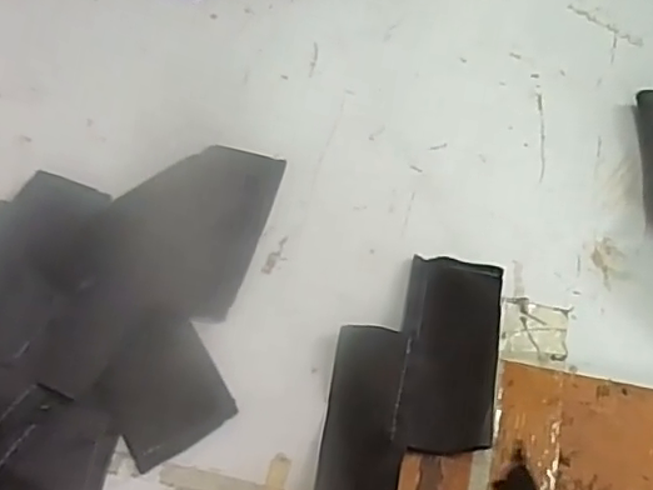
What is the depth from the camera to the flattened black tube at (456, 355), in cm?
36.9
